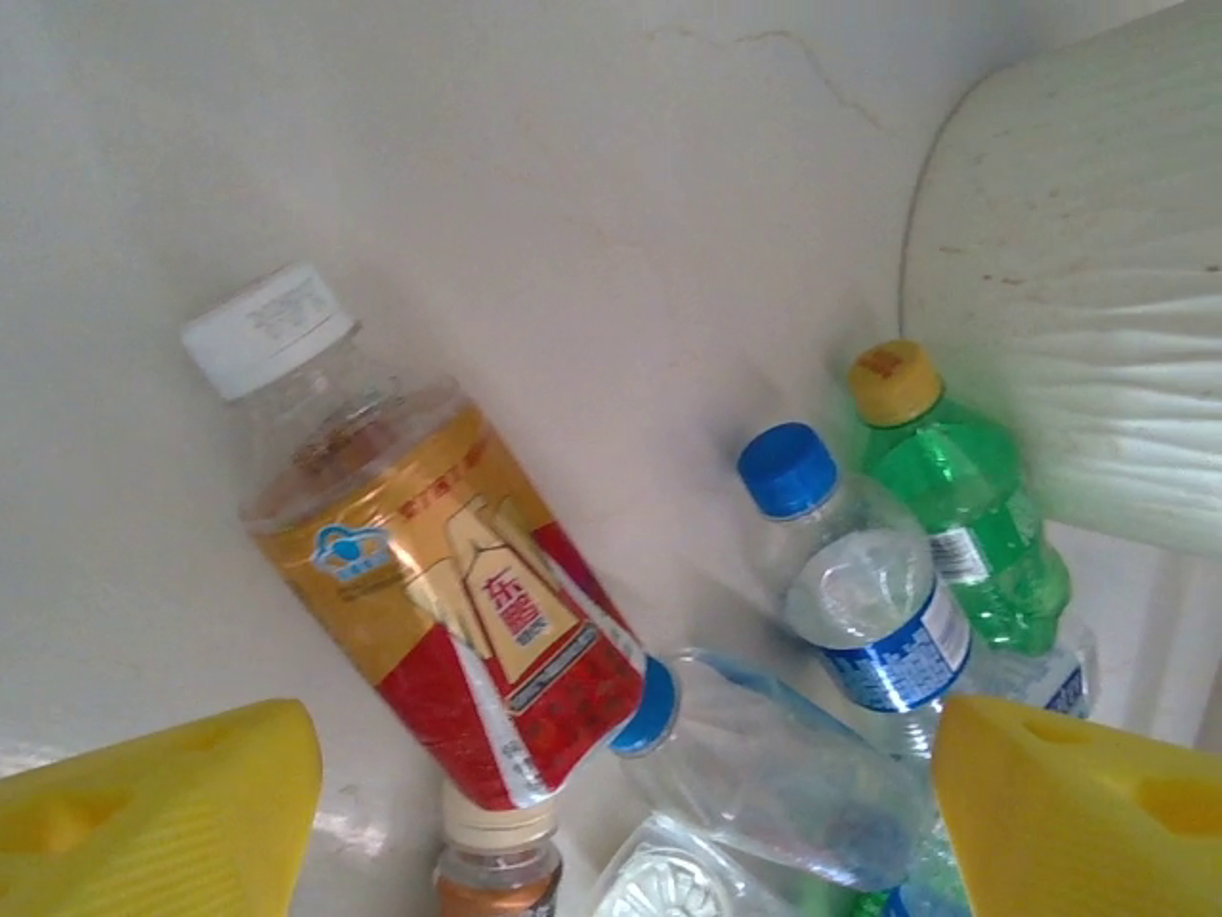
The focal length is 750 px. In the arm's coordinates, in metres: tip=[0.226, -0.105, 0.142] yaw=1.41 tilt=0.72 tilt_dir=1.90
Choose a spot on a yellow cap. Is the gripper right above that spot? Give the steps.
Yellow cap: pixel (892, 377)
Spot straight below the gripper: (403, 596)
Error right in the image: about 0.187 m
Error up in the image: about 0.038 m
Image right, in the arm's axes = (cos(yaw), sin(yaw)) = (cos(1.41), sin(1.41)) = (0.160, 0.987)
Image up, in the arm's axes = (-sin(yaw), cos(yaw)) = (-0.987, 0.160)
Move = error right * image right + error up * image up = 0.187 * (0.160, 0.987) + 0.038 * (-0.987, 0.160) = (-0.008, 0.191) m
New position = tip + move = (0.226, -0.105) + (-0.008, 0.191) = (0.218, 0.086) m
Length of the move = sqrt((-0.008)^2 + 0.191^2) = 0.191 m
Lined up (within 0.02 m)? 0.191 >= 0.02, so no
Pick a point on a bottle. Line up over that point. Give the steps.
Bottle: pixel (951, 463)
Spot straight below the gripper: (403, 596)
Error right in the image: about 0.213 m
Error up in the image: about 0.006 m
Image right, in the arm's axes = (cos(yaw), sin(yaw)) = (cos(1.41), sin(1.41)) = (0.160, 0.987)
Image up, in the arm's axes = (-sin(yaw), cos(yaw)) = (-0.987, 0.160)
Move = error right * image right + error up * image up = 0.213 * (0.160, 0.987) + 0.006 * (-0.987, 0.160) = (0.028, 0.211) m
New position = tip + move = (0.226, -0.105) + (0.028, 0.211) = (0.254, 0.106) m
Length of the move = sqrt(0.028^2 + 0.211^2) = 0.213 m
Lined up to begin with (within 0.02 m)? 0.213 >= 0.02, so no
